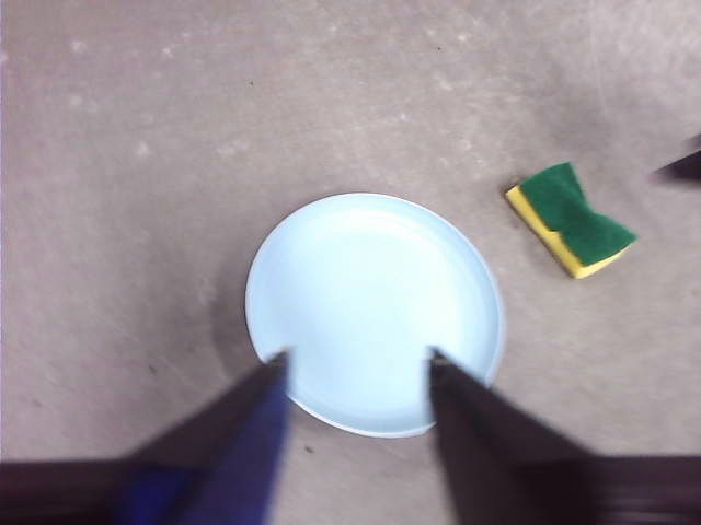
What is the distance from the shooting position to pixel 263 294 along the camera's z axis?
1.257ft

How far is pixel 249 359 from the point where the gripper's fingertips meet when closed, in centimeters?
25.6

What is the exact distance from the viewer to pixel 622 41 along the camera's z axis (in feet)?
2.179

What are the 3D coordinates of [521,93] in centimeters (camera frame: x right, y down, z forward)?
(18.8, -19.7, 57.7)

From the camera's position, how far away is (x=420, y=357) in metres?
0.390

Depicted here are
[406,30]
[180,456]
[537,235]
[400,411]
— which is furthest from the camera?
[406,30]

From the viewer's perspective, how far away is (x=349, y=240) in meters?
0.429

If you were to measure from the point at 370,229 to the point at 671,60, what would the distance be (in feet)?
1.719

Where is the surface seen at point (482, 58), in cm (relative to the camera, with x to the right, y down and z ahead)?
(14.7, -24.4, 59.4)

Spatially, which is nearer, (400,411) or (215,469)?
(215,469)

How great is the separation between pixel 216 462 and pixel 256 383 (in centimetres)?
2.7

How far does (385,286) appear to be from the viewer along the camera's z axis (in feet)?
1.363

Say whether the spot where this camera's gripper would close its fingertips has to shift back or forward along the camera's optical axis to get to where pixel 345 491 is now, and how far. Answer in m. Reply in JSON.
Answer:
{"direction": "forward", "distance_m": 0.208}

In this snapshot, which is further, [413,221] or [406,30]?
[406,30]

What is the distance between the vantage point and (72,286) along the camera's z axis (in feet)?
1.226

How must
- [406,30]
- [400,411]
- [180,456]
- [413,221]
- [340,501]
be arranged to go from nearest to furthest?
1. [180,456]
2. [340,501]
3. [400,411]
4. [413,221]
5. [406,30]

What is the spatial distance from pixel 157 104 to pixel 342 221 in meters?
0.214

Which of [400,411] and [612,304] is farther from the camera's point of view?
[612,304]

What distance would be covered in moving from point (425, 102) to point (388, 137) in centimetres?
7.2

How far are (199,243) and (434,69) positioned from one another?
338mm

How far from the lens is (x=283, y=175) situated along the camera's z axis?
45.9 cm

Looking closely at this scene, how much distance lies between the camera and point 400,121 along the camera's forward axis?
51.9cm

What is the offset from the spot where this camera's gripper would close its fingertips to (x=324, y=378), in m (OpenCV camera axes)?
(-0.025, 0.059, 0.237)

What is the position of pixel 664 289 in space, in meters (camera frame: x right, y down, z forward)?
(0.289, 0.024, 0.474)

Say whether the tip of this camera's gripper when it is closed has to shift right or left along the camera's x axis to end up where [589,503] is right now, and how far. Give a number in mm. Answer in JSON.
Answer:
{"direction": "right", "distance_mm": 26}

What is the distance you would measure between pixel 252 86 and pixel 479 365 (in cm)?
34.8

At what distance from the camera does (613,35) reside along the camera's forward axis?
2.186 feet
